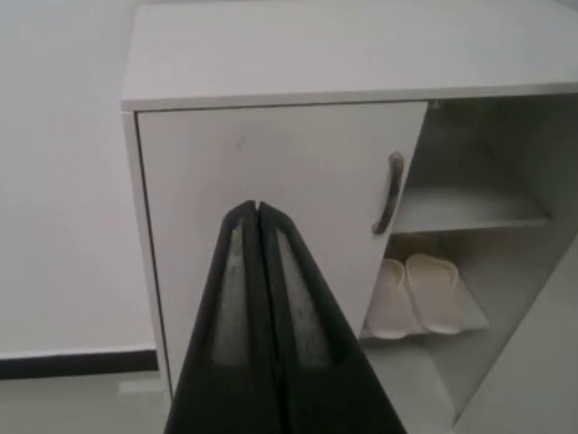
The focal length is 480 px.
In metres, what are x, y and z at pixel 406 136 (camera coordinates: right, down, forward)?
(0.093, -0.066, 0.416)

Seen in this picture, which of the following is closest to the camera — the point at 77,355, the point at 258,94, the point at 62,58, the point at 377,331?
the point at 258,94

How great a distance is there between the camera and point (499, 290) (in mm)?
713

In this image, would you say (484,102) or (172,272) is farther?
(484,102)

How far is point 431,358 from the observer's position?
91.4 centimetres

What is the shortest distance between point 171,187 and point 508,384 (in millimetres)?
568

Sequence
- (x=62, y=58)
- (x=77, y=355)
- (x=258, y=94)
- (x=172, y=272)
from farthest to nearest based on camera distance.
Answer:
(x=77, y=355), (x=62, y=58), (x=172, y=272), (x=258, y=94)

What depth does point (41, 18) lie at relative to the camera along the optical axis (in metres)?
0.54

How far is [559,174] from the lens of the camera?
601mm

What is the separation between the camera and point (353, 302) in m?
0.54

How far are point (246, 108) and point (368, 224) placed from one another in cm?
17.2

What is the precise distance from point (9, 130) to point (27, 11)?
15.9cm

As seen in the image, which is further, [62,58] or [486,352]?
[486,352]

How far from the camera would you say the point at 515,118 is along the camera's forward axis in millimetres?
678

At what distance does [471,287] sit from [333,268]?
14.79 inches

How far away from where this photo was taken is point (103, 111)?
0.61 m

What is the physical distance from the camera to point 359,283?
52.1 centimetres

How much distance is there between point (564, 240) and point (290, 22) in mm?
389

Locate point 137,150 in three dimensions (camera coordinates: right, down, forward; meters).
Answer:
(-0.116, -0.051, 0.359)

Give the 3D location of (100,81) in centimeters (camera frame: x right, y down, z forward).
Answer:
(-23.9, -17.2, 59.0)

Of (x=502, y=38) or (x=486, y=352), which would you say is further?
(x=486, y=352)

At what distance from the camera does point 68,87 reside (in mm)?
586

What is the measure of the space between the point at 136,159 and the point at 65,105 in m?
0.31
